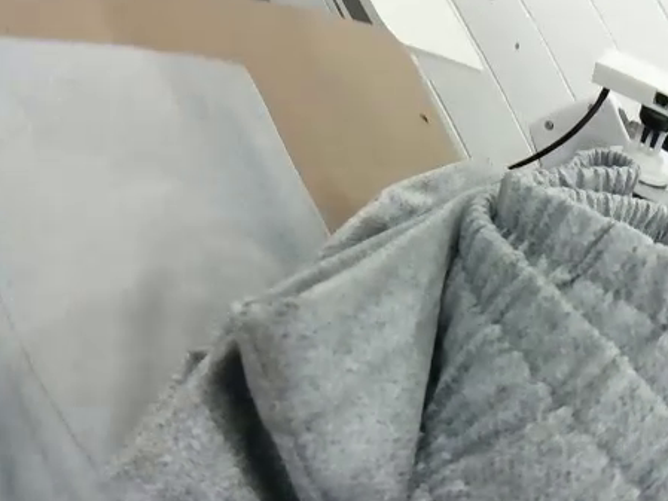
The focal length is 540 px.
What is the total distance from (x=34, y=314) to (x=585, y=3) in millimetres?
1695

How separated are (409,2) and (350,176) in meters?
0.608

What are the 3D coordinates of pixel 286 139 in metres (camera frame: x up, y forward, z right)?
(0.081, 0.384, -0.035)

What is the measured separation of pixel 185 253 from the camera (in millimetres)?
268

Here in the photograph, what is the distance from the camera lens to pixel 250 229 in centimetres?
31.5

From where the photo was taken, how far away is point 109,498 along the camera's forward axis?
0.184 meters

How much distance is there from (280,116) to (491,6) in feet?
4.624

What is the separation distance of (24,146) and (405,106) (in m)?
0.476

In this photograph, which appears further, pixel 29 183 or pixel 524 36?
pixel 524 36

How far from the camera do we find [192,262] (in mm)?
270

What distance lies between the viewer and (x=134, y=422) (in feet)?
0.683

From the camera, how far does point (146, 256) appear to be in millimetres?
247

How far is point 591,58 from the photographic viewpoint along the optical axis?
1.446 metres

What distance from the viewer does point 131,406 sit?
210 millimetres

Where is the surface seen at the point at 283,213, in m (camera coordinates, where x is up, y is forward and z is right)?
(0.024, 0.347, -0.033)

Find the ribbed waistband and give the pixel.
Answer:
(566,330)

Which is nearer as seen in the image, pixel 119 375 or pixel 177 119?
pixel 119 375

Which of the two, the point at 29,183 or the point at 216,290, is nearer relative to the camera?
the point at 29,183
